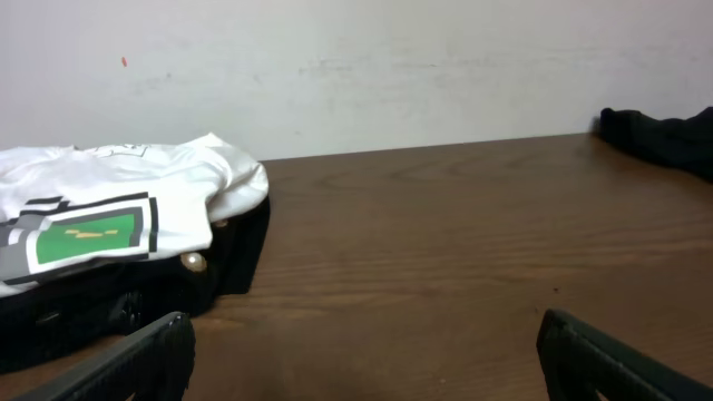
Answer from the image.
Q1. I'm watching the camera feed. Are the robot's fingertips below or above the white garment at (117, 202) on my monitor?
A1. Below

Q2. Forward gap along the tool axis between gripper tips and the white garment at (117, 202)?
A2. Approx. 8.5 in

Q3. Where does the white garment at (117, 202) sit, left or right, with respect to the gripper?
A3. Left

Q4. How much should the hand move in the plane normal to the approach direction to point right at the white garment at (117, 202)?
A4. Left by 8.5 in, then down by 2.7 in

